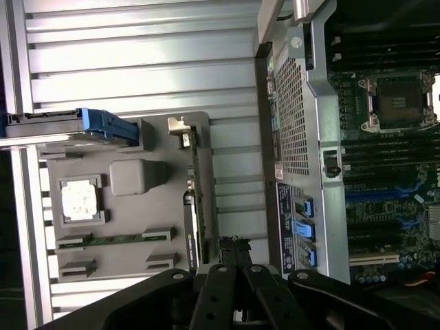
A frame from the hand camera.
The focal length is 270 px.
Q: distance from camera to the spot at [250, 210]?
A: Roughly 366mm.
Q: Which one is closer up, the gpu at [192, 205] or the spot at [379, 214]?
A: The gpu at [192, 205].
Q: I'm trying to figure out if the spot at [58, 222] or the spot at [291, 62] is closer to the camera. Which?
A: The spot at [291, 62].
Q: What is the distance between the camera and the spot at [337, 216]?
A: Roughly 198mm.
Q: Need the closer of the spot at [321, 281] and the spot at [318, 156] to the camera.
A: The spot at [321, 281].
Q: Could you work out the distance between the gpu at [192, 205] and the spot at [250, 210]?
A: Roughly 109mm.
Q: Distance from the spot at [321, 281] to the spot at [291, 62]?
A: Roughly 203mm.
